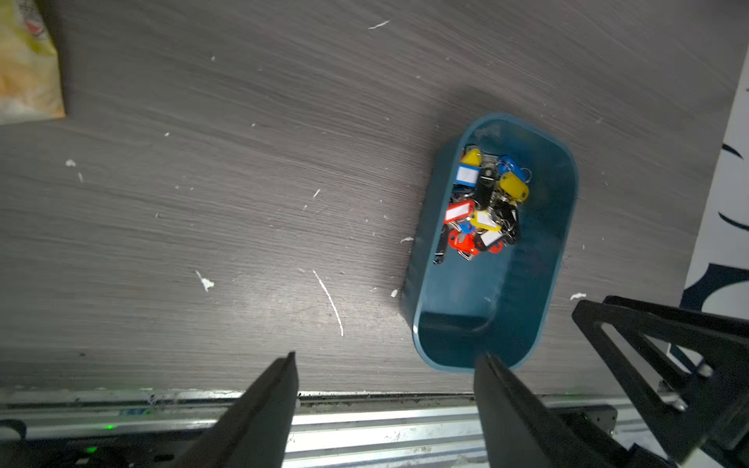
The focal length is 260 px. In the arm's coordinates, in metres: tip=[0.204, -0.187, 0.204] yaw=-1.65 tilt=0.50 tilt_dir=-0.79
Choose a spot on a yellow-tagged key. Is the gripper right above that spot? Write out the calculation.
Yellow-tagged key: pixel (511, 184)
Spot straight below the gripper: (317, 261)
Offset right in the picture ≈ 0.238 m
Offset up in the picture ≈ 0.077 m
Picture right, in the arm's axes = (cos(yaw), sin(yaw)) = (cos(-1.65), sin(-1.65)) = (-0.079, -0.997)
Picture up, in the arm's axes = (-sin(yaw), cos(yaw)) = (0.997, -0.079)
Move = offset right × picture right + offset up × picture up = 0.238 × (-0.079, -0.997) + 0.077 × (0.997, -0.079) = (0.058, -0.243) m
Target = tip + move = (0.204, -0.187) + (0.058, -0.243) = (0.262, -0.430) m
Distance to move = √(0.058² + (-0.243)²) = 0.250 m
Lined up (within 0.02 m)? 0.250 ≥ 0.02, so no
